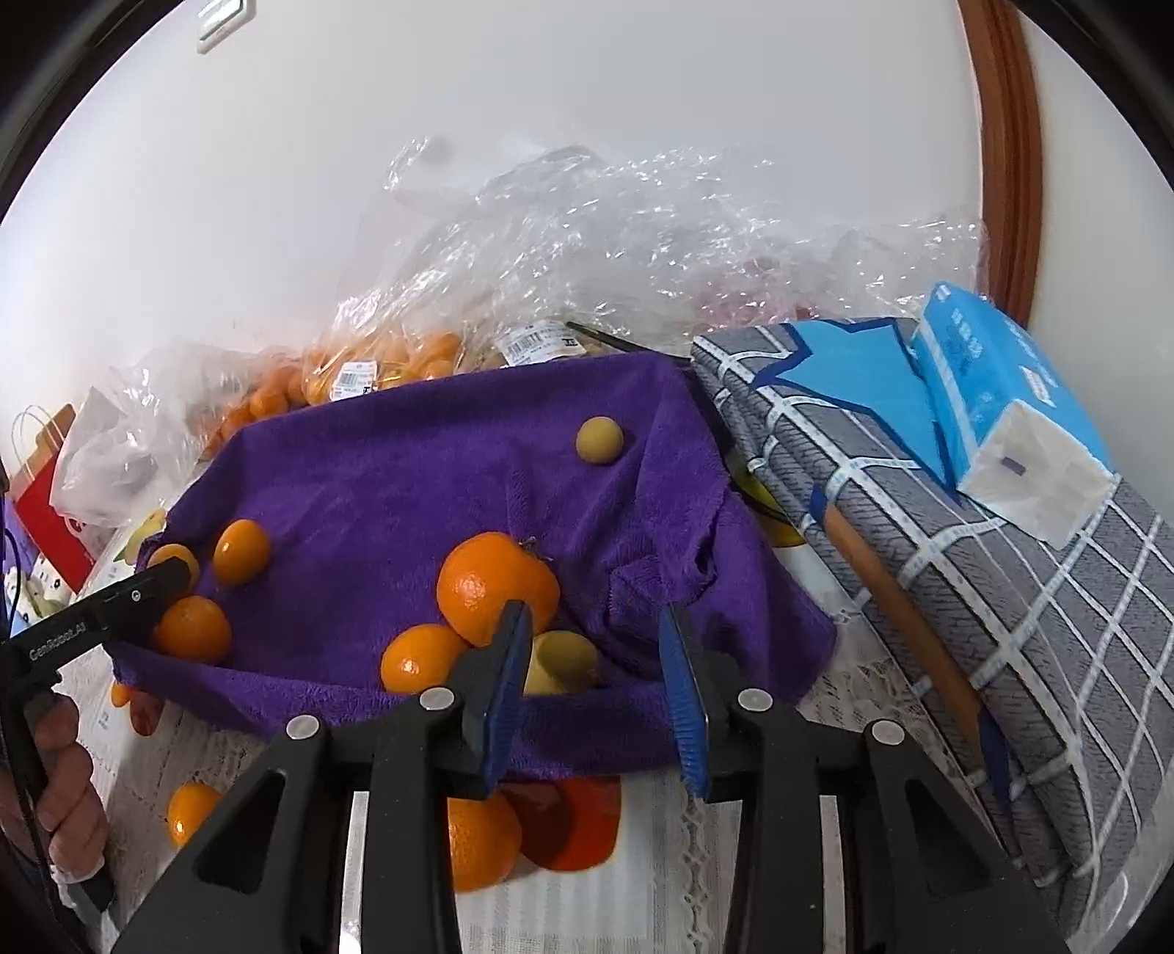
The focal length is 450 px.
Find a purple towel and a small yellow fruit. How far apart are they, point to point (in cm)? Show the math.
Purple towel: at (368, 488), depth ~ 24.6 cm
Small yellow fruit: at (601, 439), depth ~ 22.5 cm
Difference across the image ~ 14.0 cm
Depth difference = 24.6 - 22.5 = 2.1 cm
Distance = sqrt(difference across the image**2 + depth difference**2) = sqrt(14.0**2 + 2.1**2) = 14.2 cm
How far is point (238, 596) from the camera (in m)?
0.189
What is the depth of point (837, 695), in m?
0.131
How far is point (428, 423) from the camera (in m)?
0.275
